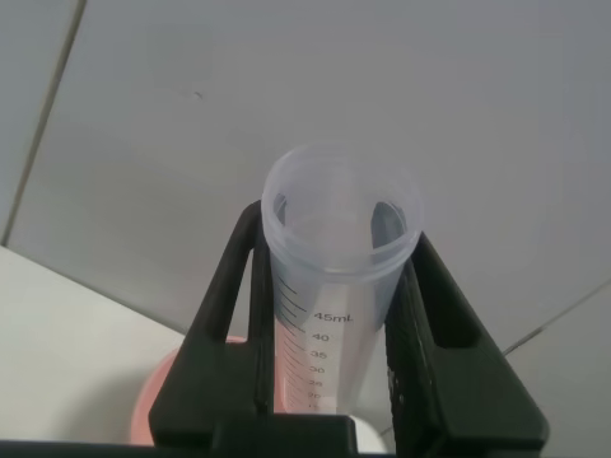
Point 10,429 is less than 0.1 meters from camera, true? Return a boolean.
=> false
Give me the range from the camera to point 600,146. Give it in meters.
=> 0.257 meters
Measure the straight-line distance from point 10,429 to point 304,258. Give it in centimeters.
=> 25.6 centimeters
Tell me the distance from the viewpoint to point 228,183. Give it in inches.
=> 10.9 inches
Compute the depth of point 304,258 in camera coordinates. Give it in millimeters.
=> 90 millimeters
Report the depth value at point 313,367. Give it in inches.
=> 4.5 inches
